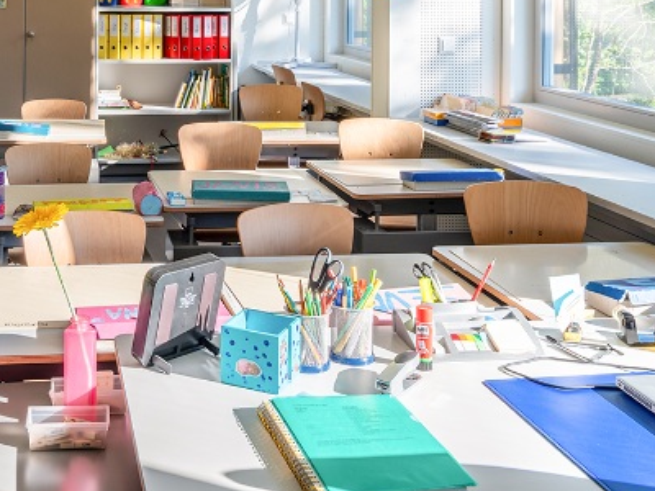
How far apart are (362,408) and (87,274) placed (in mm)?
1423

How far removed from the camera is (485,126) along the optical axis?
663cm

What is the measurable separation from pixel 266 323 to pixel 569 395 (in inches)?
25.6

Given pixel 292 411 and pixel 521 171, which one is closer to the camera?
pixel 292 411

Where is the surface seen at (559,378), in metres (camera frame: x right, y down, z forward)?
(0.49, 0.29, 2.82)

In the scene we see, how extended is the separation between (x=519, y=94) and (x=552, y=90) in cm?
25

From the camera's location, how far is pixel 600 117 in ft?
21.7

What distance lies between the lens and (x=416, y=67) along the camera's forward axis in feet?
24.2

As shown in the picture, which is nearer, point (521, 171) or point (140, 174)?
point (521, 171)

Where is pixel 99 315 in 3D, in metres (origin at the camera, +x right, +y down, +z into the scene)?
(-0.58, 0.18, 3.12)

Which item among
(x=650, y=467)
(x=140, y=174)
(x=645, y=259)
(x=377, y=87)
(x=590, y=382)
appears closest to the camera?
(x=650, y=467)

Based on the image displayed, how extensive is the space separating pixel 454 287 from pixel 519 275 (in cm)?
38

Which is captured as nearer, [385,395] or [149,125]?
[385,395]

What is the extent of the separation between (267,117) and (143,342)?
5878 millimetres

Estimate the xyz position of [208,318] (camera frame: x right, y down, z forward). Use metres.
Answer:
(-0.28, 0.17, 2.92)

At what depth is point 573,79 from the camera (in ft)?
23.1

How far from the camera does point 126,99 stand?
1090 cm

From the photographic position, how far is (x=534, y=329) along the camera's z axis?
10.5ft

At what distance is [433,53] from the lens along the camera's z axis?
7385 millimetres

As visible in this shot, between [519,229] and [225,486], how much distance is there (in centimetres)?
277

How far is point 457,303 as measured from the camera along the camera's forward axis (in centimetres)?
329

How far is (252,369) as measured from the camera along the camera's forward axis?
8.75 feet

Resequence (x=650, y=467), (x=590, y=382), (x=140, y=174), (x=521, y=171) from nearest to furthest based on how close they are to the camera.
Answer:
(x=650, y=467), (x=590, y=382), (x=521, y=171), (x=140, y=174)
